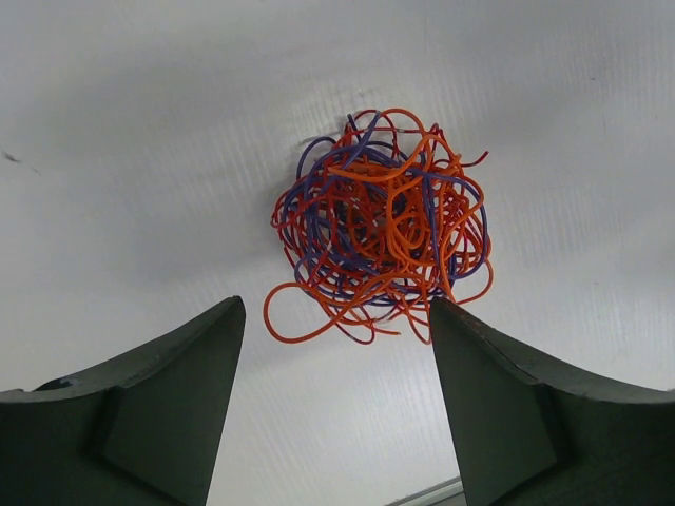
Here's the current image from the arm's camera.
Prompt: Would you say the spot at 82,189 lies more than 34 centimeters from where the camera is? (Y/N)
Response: N.

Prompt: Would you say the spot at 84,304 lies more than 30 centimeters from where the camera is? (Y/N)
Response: N.

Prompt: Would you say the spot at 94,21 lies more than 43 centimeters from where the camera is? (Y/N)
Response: N.

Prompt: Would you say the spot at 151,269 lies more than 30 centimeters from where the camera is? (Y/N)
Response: N.

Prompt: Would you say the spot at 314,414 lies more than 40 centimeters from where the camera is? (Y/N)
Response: N.

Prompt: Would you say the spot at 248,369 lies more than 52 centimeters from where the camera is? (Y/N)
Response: N.

